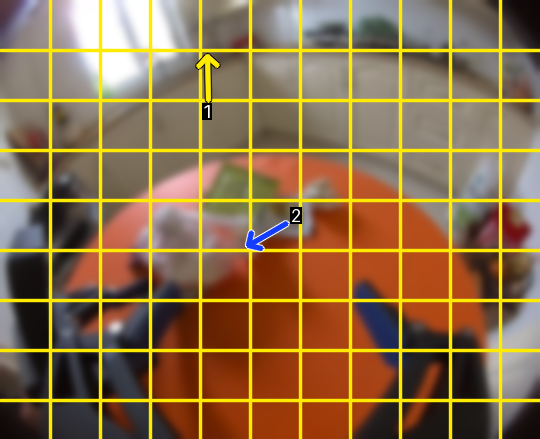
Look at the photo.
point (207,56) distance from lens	5 ft
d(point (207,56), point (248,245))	7 ft
